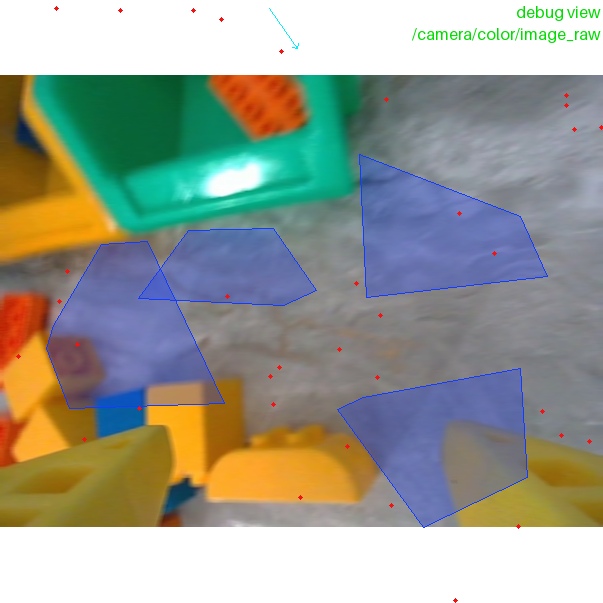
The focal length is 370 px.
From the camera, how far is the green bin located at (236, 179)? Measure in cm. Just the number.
15.6
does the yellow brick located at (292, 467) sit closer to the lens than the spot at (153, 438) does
nope
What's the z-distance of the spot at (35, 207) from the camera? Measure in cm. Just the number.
19.6
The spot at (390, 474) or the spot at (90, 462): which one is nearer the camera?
spot at (90, 462)
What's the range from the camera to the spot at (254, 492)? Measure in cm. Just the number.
13.9
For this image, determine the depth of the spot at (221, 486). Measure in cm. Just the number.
14.5
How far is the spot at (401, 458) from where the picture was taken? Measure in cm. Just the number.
15.1
